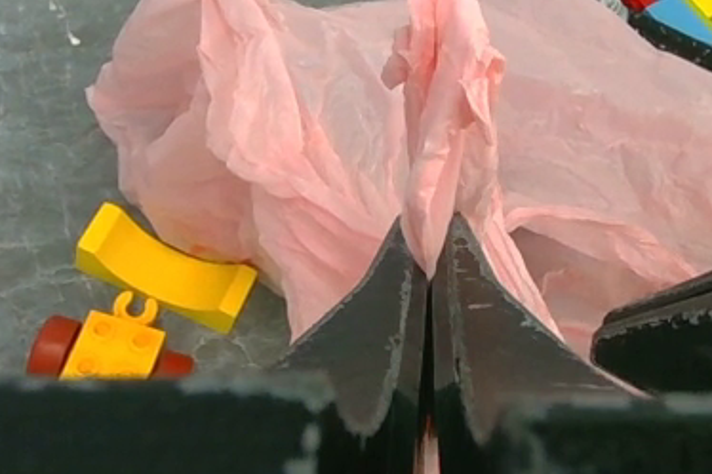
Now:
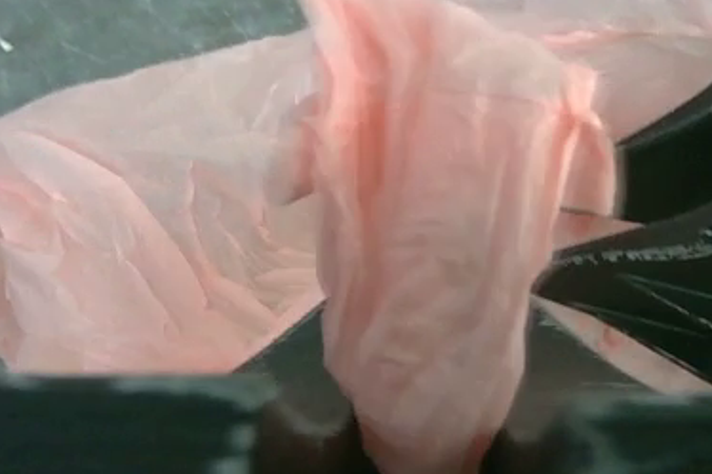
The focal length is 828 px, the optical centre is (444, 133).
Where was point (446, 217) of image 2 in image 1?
moved
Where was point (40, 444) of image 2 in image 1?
on the gripper
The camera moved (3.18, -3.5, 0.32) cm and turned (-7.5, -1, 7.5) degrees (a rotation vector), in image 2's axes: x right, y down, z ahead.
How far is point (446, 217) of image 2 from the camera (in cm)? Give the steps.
Match in image 1: it moved, so can't triangulate
Depth ~ 7.5 cm
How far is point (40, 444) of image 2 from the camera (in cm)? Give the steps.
Match in image 1: it moves with the camera, so can't triangulate
Depth ~ 3.2 cm
